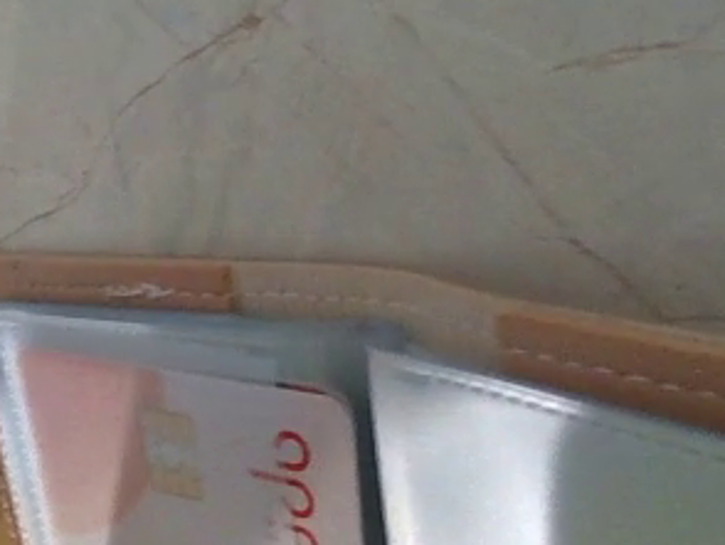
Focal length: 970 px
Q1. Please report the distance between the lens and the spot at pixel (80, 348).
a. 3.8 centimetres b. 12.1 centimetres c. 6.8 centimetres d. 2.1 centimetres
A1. b

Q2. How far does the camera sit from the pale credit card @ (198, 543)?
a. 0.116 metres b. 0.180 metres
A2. a

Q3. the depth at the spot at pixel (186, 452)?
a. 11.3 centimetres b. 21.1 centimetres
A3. a

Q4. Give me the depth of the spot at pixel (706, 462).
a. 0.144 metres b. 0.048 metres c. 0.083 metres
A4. c

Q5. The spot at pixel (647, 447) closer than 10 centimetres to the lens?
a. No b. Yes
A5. b

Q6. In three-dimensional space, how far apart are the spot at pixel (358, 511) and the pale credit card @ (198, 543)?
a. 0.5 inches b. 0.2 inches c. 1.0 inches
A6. c

